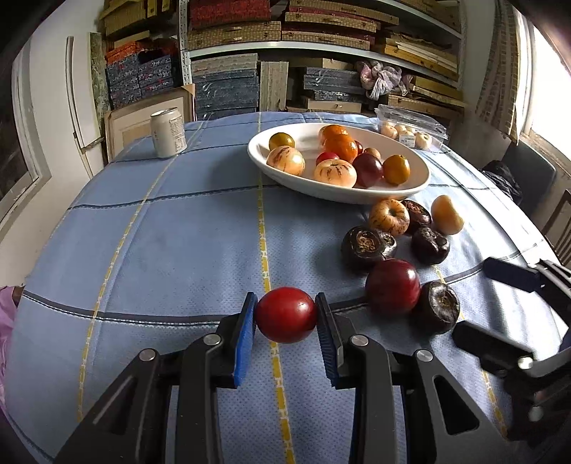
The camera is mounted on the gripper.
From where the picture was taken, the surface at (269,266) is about 17.5 cm away.
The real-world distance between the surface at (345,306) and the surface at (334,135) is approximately 22.7 cm.
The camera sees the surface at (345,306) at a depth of 15.0 cm.
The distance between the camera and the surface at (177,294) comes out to 15.4 cm.
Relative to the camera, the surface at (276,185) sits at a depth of 26.0 cm.
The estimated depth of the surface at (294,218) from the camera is 21.6 cm.
